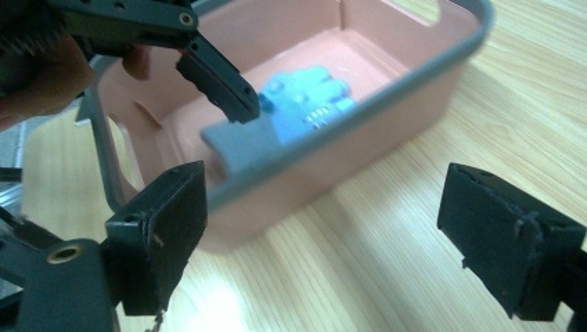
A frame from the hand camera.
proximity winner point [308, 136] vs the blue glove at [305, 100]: point [308, 136]
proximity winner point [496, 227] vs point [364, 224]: point [496, 227]
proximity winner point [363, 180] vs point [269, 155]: point [269, 155]
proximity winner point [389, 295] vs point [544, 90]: point [389, 295]
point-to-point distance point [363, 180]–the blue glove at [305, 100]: 8.8 centimeters
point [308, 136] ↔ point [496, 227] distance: 10.7 centimeters
